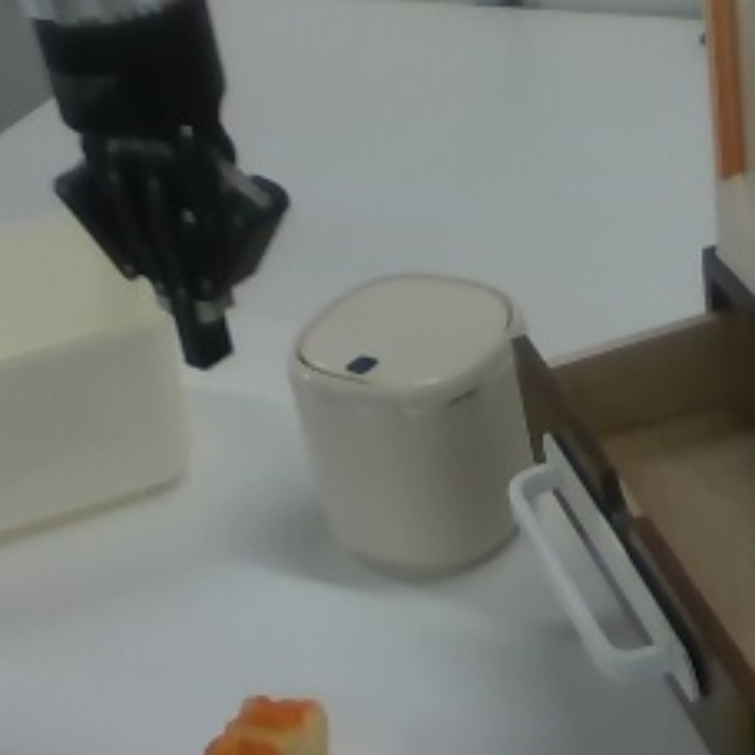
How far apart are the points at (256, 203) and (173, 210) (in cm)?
4.3
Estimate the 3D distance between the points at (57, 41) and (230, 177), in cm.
9.2
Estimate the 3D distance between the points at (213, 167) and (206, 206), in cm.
2.4
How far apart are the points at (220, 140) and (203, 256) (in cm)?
7.0
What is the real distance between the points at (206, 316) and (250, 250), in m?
0.05
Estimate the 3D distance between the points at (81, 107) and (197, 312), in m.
0.12
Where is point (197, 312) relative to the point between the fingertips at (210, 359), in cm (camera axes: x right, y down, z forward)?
-0.3, -2.0, -2.3
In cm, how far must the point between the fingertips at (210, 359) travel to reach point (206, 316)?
3.2
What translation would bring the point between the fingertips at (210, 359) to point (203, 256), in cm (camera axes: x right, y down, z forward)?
0.0, -4.6, -2.3
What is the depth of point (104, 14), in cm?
83.3
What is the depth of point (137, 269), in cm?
92.7
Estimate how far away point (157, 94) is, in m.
0.84
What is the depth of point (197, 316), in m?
0.93
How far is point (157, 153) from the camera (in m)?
0.88
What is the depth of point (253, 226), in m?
0.87
